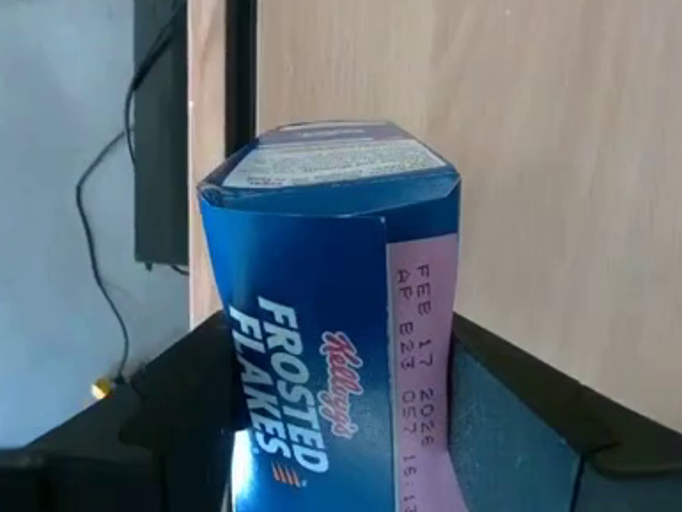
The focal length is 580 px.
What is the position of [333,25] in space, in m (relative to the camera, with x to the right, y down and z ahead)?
(-0.003, -0.094, 0.231)

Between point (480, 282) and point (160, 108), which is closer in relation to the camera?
point (480, 282)

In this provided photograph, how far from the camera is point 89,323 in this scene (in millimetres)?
1285

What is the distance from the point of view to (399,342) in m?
0.091

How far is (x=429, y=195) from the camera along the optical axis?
8.4 cm

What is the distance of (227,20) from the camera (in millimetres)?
240

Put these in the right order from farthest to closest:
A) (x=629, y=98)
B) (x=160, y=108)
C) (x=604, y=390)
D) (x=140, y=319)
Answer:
(x=140, y=319) → (x=160, y=108) → (x=604, y=390) → (x=629, y=98)

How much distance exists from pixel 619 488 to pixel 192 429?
45 millimetres

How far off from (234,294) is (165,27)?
1.204 metres

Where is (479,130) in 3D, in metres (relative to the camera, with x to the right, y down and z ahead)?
(0.054, -0.050, 0.233)

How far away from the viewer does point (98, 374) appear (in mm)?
1309

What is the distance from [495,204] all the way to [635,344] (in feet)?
0.262

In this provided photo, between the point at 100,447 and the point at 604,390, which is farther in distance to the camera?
the point at 604,390

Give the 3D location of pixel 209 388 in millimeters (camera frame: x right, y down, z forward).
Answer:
(-18, 18, 75)

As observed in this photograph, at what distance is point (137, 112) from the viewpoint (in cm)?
117.4

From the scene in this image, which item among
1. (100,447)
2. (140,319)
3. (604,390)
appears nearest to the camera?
(100,447)

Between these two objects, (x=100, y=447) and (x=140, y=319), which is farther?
(x=140, y=319)

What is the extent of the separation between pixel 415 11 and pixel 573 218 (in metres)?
0.103

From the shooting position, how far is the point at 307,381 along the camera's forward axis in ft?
0.304

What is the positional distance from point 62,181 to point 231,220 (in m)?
1.297

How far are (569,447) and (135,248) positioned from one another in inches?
50.19

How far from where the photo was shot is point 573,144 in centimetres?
23.0

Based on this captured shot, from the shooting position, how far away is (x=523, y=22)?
223 mm
